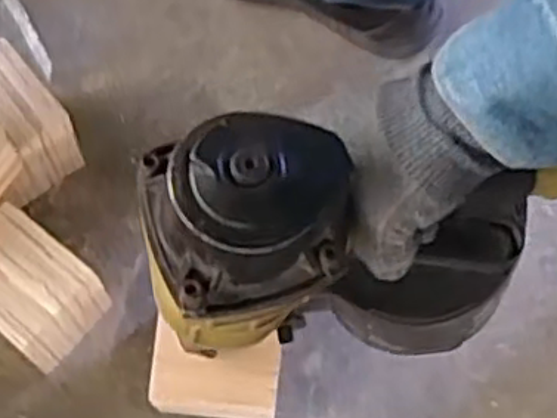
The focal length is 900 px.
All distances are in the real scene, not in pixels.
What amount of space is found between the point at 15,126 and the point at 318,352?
0.308 meters

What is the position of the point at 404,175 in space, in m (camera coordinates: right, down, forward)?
(0.061, -0.016, 0.447)

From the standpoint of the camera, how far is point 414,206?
1.476 ft

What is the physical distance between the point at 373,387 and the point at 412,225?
0.314 meters

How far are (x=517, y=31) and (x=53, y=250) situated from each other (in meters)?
0.393

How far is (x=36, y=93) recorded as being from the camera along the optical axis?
2.386 feet

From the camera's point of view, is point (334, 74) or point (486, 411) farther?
point (334, 74)

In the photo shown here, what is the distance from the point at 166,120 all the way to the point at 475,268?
34.4 cm

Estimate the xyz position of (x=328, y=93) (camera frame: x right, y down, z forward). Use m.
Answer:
(0.044, -0.101, 0.808)

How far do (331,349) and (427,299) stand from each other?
0.637ft

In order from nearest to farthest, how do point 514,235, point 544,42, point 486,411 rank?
point 544,42, point 514,235, point 486,411

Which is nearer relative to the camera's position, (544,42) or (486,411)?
(544,42)

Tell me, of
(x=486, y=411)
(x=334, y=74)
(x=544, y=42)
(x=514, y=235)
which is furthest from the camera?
(x=334, y=74)

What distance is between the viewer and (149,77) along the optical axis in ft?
2.711

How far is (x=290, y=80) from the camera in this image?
31.95 inches

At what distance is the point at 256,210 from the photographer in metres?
0.405

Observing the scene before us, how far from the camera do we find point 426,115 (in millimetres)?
439

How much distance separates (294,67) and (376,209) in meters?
0.388

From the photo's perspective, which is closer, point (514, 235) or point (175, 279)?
point (175, 279)

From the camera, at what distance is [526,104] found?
0.415 meters

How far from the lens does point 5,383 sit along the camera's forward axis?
72.7 centimetres

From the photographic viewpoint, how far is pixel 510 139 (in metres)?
0.428

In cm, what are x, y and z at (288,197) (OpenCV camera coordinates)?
(0.5, -0.5, 41.3)
